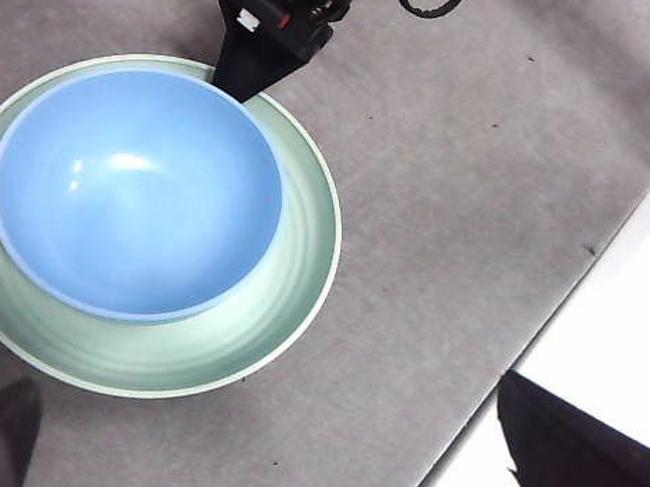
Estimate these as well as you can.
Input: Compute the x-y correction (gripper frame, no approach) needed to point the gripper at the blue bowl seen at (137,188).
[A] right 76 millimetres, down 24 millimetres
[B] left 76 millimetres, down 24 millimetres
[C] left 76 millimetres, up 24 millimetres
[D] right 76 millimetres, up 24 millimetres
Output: B
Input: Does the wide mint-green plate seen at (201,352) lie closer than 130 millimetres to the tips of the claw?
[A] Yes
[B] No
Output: B
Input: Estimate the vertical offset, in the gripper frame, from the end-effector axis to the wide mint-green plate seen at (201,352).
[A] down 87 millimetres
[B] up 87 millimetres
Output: A
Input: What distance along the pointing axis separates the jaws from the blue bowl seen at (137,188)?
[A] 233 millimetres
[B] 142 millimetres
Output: A
